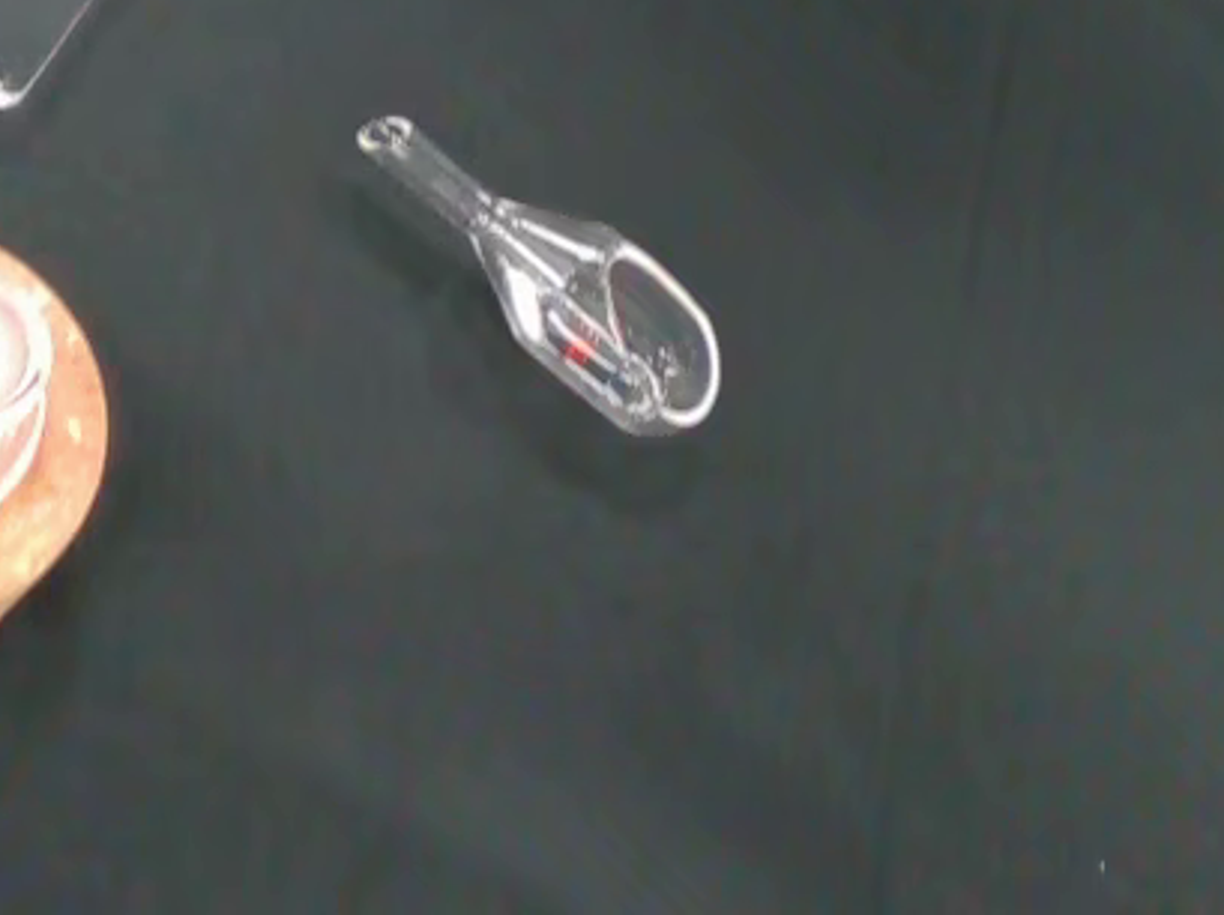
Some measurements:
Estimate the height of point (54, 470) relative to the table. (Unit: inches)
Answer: 1.3
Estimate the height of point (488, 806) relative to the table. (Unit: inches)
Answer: 0.0
